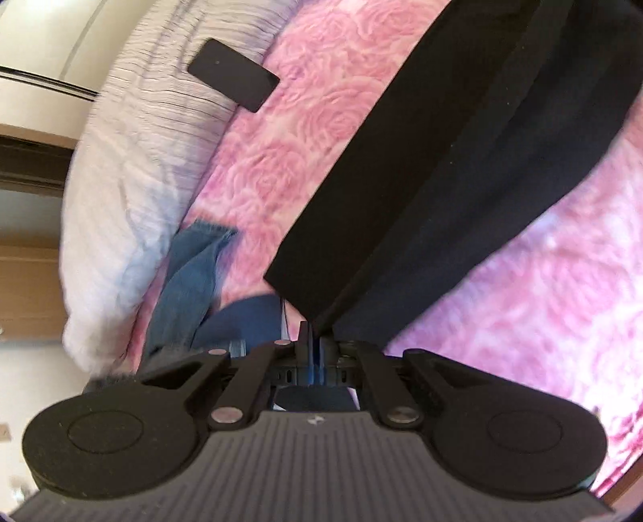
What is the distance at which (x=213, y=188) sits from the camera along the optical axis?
1.638ft

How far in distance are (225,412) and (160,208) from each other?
1.640 feet

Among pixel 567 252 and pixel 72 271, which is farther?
pixel 72 271

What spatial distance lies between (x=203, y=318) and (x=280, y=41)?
1.701 feet

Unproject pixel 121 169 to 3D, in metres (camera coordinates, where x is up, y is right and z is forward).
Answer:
(0.191, -0.394, 0.478)

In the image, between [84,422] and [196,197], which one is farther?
[196,197]

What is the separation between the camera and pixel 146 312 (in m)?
0.562

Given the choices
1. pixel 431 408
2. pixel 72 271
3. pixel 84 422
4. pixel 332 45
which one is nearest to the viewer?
pixel 84 422

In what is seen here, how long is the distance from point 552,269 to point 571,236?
39 millimetres

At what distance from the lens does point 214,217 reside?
0.492 m

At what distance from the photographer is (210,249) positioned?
1.464 ft

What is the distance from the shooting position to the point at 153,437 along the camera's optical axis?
0.049 m

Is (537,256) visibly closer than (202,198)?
Yes

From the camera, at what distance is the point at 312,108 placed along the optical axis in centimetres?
40.1

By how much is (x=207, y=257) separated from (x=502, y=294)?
1.355 ft

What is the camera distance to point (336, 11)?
1.256ft

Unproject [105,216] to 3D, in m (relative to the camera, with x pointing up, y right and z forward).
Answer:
(0.099, -0.427, 0.481)

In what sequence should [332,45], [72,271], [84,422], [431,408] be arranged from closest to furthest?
[84,422], [431,408], [332,45], [72,271]

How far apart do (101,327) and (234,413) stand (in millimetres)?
675

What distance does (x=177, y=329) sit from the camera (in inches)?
18.11

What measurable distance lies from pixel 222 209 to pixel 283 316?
216 mm

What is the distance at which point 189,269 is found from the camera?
46.6 centimetres

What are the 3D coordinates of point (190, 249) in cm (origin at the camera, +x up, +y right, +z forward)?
(2.7, -21.8, 47.3)
